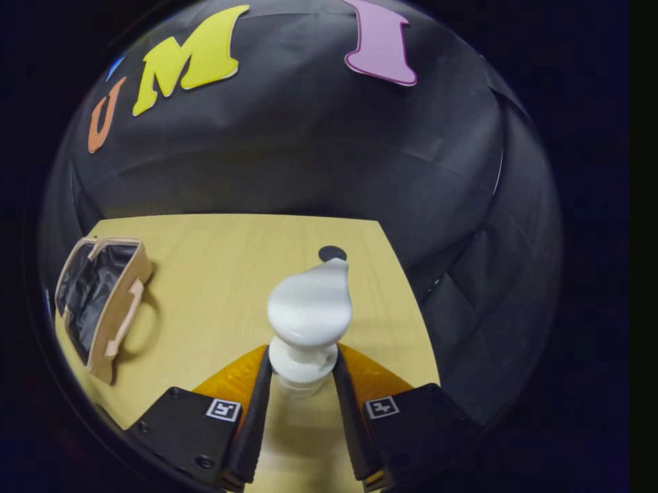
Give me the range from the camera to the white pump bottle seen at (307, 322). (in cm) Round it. 8 cm
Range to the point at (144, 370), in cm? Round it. 18 cm
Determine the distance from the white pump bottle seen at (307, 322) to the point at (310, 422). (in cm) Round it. 22 cm
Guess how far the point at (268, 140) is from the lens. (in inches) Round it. 19 in
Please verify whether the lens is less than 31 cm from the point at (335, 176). Nope
